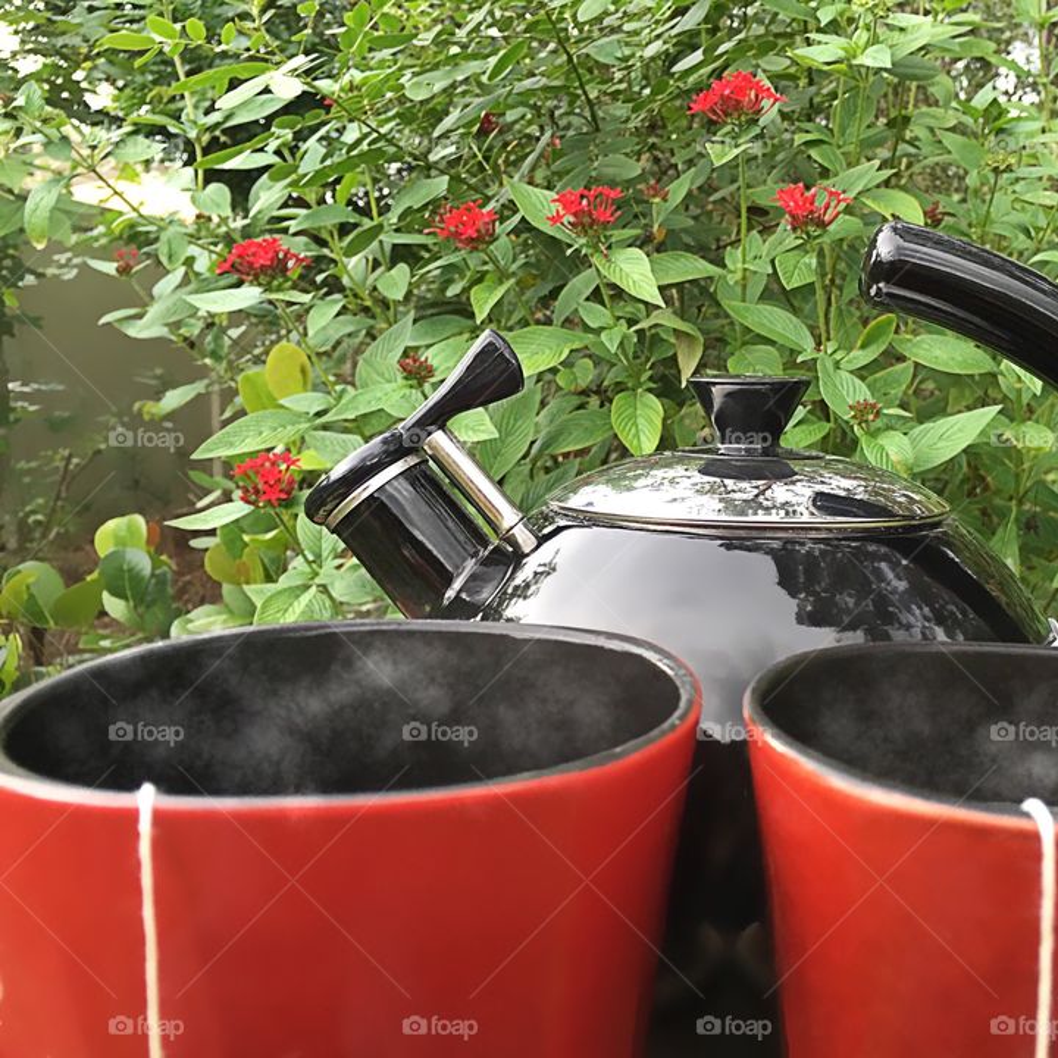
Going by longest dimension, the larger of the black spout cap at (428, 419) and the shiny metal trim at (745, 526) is the shiny metal trim.
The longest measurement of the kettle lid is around 104 mm.
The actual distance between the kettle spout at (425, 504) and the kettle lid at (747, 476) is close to 91 mm.
